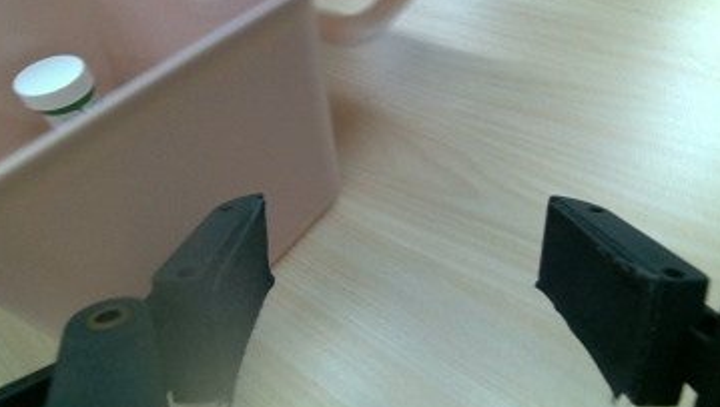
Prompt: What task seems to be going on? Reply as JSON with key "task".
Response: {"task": "possibly picking a bottle from a bin or placing it in one"}

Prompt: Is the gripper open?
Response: Yes, its jaws are apart.

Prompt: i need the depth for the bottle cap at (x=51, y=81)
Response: The bottle cap at (x=51, y=81) is at a depth of 25.2 centimeters.

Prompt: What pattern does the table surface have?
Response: It has a pale wood-grain pattern.

